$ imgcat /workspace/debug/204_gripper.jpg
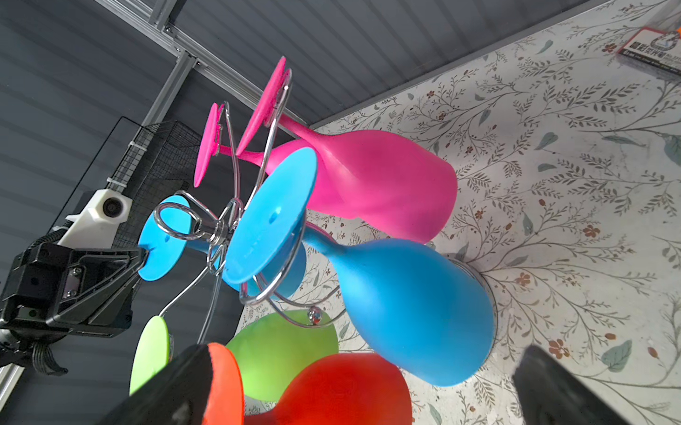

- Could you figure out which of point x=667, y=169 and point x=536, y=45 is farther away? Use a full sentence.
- Checking point x=667, y=169 against point x=536, y=45, the farther from the camera turns out to be point x=536, y=45.
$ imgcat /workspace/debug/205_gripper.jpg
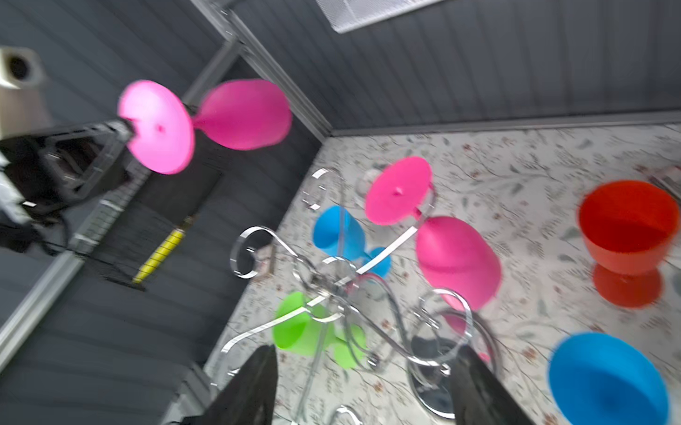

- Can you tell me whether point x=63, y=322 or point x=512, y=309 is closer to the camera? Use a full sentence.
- Between point x=63, y=322 and point x=512, y=309, the one that comes first in depth is point x=512, y=309.
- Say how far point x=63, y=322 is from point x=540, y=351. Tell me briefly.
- Between point x=63, y=322 and point x=540, y=351, the distance is 878 mm.
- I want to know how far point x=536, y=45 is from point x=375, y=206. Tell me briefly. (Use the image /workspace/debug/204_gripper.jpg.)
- The estimated distance from point x=375, y=206 to point x=536, y=45 is 429 mm.
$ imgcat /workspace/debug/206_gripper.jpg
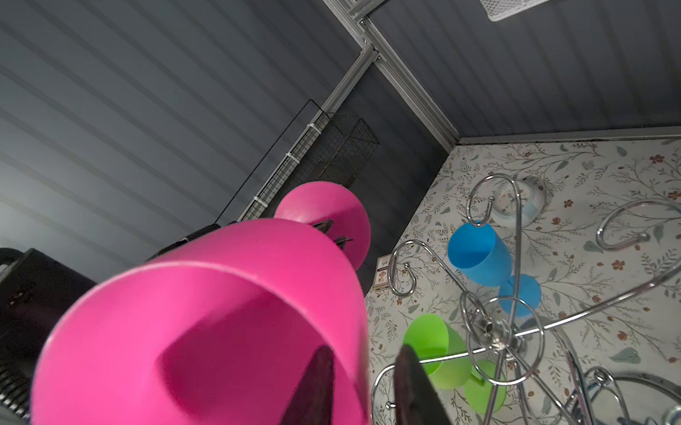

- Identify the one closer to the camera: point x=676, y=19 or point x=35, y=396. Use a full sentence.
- Of the two, point x=676, y=19 and point x=35, y=396, the one nearest the camera is point x=35, y=396.
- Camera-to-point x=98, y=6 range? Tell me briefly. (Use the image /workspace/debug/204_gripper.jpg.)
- The distance from the camera to point x=98, y=6 is 735 mm.
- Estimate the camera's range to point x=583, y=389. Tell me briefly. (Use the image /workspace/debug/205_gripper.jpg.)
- The depth of point x=583, y=389 is 331 mm.
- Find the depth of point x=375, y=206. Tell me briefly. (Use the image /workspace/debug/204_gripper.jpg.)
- In camera coordinates, point x=375, y=206 has a depth of 281 mm.
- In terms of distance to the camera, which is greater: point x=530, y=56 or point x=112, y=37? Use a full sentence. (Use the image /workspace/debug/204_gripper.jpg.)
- Between point x=530, y=56 and point x=112, y=37, the more distant from the lens is point x=112, y=37.
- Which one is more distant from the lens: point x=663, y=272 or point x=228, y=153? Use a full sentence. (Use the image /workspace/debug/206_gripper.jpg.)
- Between point x=663, y=272 and point x=228, y=153, the object deeper in the scene is point x=228, y=153.
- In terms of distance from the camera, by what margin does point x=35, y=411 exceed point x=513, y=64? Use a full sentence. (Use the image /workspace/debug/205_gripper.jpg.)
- Along the depth axis, point x=35, y=411 lies beyond point x=513, y=64 by 151 mm.
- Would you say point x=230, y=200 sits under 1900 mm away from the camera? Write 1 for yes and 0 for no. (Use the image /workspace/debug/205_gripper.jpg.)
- 1
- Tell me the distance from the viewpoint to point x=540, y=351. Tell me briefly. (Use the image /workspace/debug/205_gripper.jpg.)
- Measured from the camera, point x=540, y=351 is 437 mm away.
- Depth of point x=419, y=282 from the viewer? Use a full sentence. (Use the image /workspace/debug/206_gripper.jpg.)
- Seen from the camera, point x=419, y=282 lies at a depth of 755 mm.
